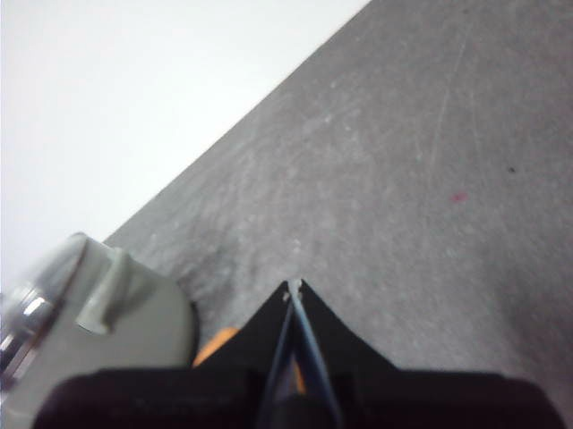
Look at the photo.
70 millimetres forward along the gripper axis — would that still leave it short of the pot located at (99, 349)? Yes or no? Yes
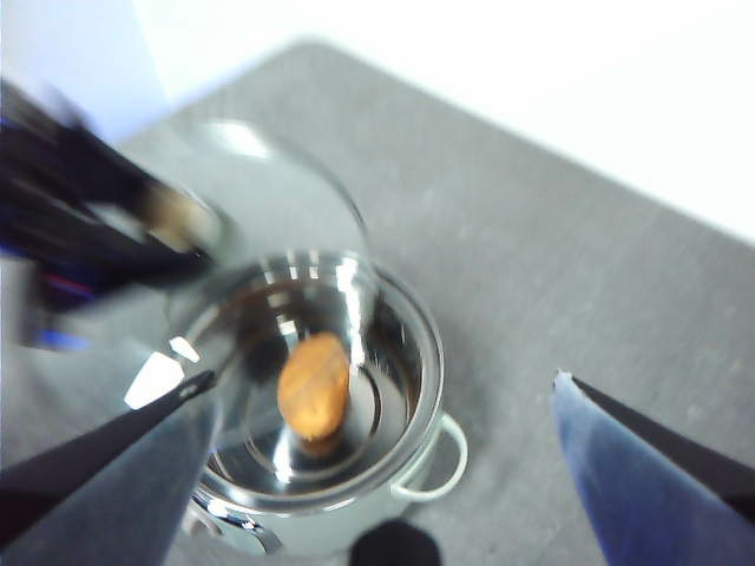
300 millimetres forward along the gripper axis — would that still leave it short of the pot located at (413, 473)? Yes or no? No
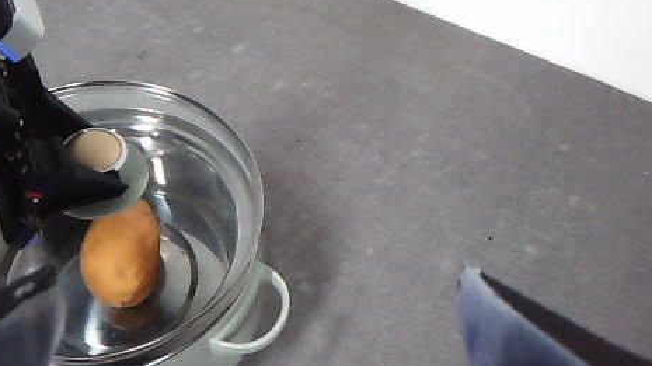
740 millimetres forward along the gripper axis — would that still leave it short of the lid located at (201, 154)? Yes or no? No
